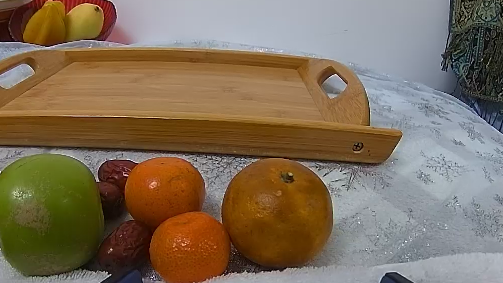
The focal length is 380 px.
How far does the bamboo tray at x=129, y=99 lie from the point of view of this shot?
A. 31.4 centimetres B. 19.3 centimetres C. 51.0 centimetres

A.

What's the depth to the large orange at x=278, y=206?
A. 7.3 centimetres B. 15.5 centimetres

B.

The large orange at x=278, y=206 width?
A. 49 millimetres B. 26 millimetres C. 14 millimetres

A.

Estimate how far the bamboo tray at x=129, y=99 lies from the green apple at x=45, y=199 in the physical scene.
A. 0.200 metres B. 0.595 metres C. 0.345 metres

A.

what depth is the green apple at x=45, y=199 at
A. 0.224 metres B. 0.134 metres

B.

